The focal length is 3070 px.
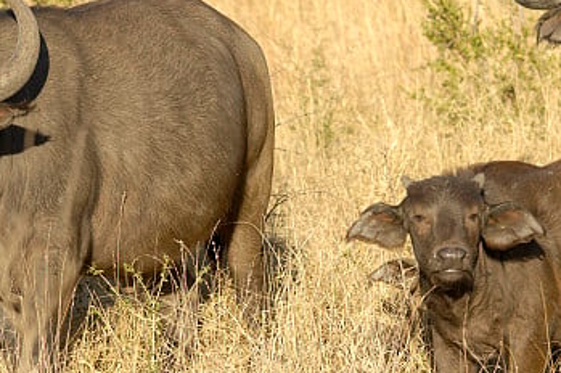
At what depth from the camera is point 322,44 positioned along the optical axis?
22.3 m

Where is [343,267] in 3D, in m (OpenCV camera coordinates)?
(0.30, 0.39, 14.73)

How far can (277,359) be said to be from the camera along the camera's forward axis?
12.5 m

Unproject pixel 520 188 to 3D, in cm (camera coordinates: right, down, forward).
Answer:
(89, 1, 1135)

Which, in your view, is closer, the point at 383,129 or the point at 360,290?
the point at 360,290

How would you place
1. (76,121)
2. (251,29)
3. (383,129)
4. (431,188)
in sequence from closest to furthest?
(431,188), (76,121), (383,129), (251,29)

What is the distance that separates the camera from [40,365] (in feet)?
38.8

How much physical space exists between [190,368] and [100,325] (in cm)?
122

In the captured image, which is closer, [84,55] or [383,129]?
[84,55]

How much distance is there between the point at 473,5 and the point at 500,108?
9.84 feet

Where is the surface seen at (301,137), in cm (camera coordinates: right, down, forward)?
(13, -31, 1942)

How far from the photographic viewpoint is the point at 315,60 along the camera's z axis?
20614 millimetres

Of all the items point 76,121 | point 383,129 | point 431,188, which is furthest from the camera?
point 383,129

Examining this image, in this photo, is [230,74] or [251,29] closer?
[230,74]

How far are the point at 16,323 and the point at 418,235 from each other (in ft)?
7.50

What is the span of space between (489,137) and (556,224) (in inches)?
298

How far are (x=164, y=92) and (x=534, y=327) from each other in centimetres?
273

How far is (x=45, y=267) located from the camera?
1179cm

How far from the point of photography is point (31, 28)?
37.8 feet

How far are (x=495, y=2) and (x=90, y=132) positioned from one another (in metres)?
11.3

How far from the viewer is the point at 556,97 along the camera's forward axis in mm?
20053

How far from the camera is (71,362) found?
13019 millimetres

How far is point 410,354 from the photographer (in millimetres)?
12816
